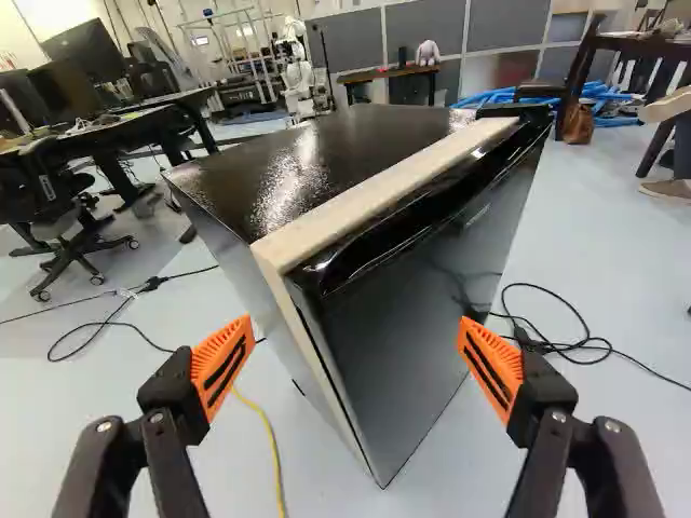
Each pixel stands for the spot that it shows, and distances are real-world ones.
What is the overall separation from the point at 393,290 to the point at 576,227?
1695 millimetres

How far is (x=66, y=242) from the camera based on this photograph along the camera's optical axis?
169.3cm

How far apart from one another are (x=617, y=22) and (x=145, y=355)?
5.053m

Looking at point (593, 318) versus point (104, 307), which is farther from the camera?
point (104, 307)

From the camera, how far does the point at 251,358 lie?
104.2cm

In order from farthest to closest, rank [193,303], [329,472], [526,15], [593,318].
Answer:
1. [526,15]
2. [193,303]
3. [593,318]
4. [329,472]

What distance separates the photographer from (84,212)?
2.085 metres

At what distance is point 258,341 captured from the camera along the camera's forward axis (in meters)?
1.102

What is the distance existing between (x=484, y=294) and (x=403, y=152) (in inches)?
14.67

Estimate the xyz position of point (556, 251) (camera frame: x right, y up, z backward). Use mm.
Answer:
(1022, 98, -1310)

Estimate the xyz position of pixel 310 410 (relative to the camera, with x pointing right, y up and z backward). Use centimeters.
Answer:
(-15.8, -47.1, -86.4)

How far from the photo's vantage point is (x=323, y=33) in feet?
8.675

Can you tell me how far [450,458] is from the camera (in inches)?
28.81

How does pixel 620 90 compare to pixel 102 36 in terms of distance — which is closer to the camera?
pixel 102 36

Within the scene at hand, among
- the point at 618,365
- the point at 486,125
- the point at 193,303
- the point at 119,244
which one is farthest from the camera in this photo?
the point at 119,244

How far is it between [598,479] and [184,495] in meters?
0.150

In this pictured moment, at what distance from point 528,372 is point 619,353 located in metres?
1.174

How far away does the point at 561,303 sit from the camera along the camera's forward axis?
1076mm

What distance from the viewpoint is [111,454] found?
9.3 centimetres

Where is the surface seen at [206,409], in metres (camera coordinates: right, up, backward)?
(-0.072, -0.066, -0.122)

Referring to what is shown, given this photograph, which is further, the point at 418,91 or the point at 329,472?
the point at 418,91

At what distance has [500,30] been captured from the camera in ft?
8.767

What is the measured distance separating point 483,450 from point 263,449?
659 mm
